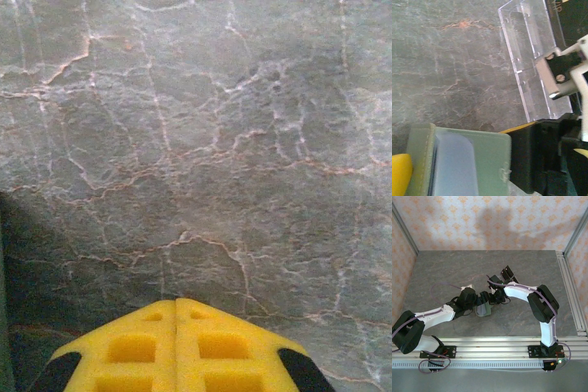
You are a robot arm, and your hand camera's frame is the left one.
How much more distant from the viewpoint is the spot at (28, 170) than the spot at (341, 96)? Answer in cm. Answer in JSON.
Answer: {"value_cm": 2.6}
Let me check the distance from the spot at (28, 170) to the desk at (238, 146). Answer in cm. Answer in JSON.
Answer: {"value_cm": 6.7}
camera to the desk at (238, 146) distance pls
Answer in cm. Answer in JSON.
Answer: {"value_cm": 8.1}
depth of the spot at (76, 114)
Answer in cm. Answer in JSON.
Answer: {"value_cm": 8.9}
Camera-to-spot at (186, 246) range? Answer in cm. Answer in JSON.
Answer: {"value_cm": 9.2}
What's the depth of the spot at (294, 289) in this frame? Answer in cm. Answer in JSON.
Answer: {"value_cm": 8.8}
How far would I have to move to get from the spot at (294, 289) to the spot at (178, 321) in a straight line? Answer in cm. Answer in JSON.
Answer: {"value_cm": 3.3}
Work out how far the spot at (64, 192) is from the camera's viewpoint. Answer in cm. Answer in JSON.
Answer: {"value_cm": 9.7}
